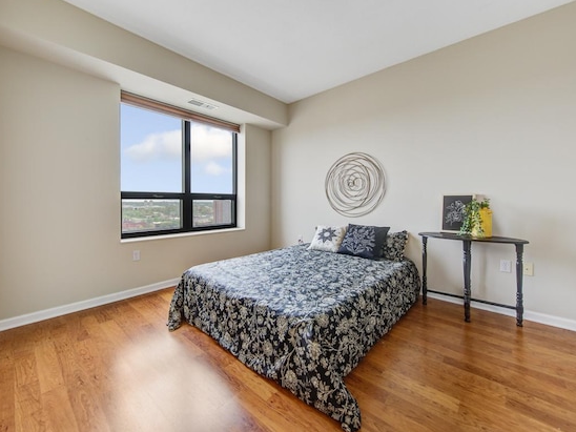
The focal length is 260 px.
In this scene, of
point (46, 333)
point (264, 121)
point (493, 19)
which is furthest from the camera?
point (264, 121)

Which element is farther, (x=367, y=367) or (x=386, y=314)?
(x=386, y=314)

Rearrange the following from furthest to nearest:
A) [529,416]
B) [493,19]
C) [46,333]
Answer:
1. [493,19]
2. [46,333]
3. [529,416]

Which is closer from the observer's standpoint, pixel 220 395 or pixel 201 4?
pixel 220 395

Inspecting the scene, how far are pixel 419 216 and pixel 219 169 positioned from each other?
2.81 m

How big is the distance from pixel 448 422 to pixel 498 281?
1.81 meters

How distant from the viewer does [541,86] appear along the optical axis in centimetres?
235

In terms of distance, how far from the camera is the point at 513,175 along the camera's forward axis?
97.9 inches

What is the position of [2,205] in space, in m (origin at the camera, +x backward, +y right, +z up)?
(-2.00, -2.35, 0.09)

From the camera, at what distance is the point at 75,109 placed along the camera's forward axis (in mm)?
2356

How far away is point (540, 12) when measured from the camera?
2.32m

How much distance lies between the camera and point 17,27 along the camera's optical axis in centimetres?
179

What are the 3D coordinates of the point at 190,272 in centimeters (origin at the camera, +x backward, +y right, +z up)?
(-223, -86, -50)

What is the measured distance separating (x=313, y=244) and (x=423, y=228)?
4.10 feet

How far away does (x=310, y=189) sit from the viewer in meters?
3.98

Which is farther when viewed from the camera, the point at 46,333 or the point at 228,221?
the point at 228,221

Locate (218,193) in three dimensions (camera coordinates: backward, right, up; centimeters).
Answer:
(-392, -109, 34)

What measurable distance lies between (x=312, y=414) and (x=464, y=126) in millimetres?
2886

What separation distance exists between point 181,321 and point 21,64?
8.42ft

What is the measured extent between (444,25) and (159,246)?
12.1 ft

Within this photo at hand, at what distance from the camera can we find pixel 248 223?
4.16 m

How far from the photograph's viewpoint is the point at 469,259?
2442 mm

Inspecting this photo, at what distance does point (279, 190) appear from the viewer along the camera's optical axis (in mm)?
4406
